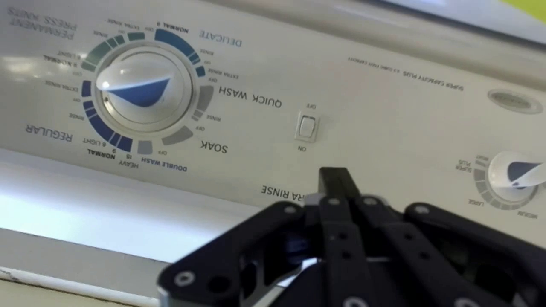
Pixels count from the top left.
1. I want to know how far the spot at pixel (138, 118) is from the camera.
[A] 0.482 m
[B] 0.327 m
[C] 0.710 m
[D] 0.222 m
[D] 0.222 m
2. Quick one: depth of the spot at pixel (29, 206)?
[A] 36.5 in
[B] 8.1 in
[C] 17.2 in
[B] 8.1 in
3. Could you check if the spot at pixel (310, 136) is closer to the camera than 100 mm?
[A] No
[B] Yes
[A] No
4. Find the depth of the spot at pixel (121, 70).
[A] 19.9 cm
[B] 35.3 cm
[A] 19.9 cm
